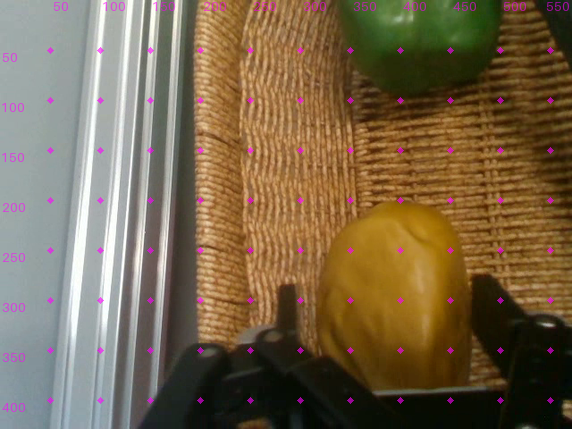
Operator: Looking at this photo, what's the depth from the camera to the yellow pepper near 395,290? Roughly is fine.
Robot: ~19 centimetres
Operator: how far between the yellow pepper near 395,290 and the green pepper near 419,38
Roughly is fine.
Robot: ~9 centimetres
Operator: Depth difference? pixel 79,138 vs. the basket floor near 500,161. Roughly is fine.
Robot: ~22 centimetres
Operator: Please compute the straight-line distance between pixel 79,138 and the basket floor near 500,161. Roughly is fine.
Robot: ~35 centimetres
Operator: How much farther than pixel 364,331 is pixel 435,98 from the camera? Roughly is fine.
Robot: ~6 centimetres
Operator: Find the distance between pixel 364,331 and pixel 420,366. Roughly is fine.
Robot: ~2 centimetres
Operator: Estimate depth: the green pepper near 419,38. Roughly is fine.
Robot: ~20 centimetres
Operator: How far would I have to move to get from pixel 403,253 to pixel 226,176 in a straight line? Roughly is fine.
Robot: ~8 centimetres
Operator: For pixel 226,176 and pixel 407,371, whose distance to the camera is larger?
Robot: pixel 226,176
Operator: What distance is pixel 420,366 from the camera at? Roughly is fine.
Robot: ~18 centimetres
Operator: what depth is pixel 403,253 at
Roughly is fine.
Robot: ~19 centimetres
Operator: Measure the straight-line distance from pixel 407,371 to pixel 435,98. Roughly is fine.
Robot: ~13 centimetres
